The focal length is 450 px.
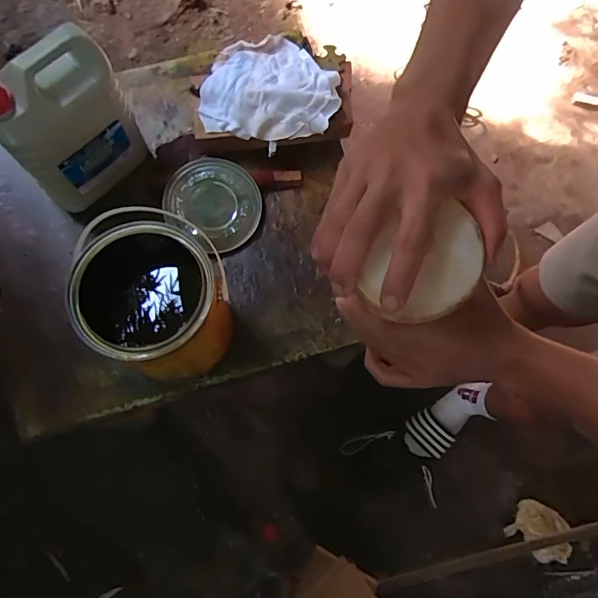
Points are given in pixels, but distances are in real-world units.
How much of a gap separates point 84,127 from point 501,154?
1.267 meters

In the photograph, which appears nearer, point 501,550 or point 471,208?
point 471,208

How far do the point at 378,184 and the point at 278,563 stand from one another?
109.3 centimetres

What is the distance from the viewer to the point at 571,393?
0.338 meters

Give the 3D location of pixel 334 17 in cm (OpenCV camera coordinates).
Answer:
(12.6, -100.7, 159.6)

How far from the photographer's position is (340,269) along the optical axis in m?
0.294

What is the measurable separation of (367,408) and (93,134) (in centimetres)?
87.6

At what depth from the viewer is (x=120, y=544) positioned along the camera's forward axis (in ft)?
3.652

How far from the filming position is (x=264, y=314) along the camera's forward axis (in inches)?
27.87

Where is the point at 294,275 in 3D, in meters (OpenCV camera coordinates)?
(-0.007, -0.038, 0.727)

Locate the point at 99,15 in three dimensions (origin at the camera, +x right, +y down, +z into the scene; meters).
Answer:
(-0.689, -0.980, 1.538)

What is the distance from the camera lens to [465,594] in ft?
3.348

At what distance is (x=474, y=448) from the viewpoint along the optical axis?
117.6cm

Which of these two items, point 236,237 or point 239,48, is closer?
point 236,237

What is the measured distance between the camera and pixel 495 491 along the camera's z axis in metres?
1.136

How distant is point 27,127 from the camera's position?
0.569 m

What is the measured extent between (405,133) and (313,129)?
0.454 meters

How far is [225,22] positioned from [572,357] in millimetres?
1649

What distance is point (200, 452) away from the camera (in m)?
1.150

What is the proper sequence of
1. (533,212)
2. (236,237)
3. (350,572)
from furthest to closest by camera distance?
(533,212)
(350,572)
(236,237)

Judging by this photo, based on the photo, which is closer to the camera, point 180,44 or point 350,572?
point 350,572

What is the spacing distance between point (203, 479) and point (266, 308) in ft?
2.148

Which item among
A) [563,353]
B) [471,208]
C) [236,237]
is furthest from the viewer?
[236,237]
